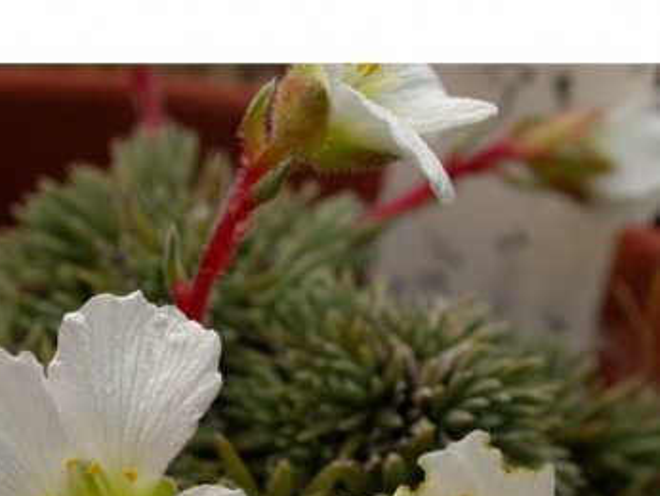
Measured in 3D, the distance from the green sepal at x=256, y=121 to the white petal at x=132, y=382 is 2 cm.
The green sepal at x=256, y=121 is at a depth of 13 cm.
Seen from the camera, the white petal at x=132, y=382 lies at a depth of 12 cm.
The flower stalk at x=226, y=235 lies at roughly 13 cm from the camera.
The z-distance from the camera to the surface at x=180, y=378 is 12 cm.
Relative to the camera, the surface at x=294, y=306 sits at a depth of 16 cm.
The surface at x=405, y=361 has a depth from the camera of 15 cm.
Measured from the camera, the surface at x=361, y=77 is 13 cm away.
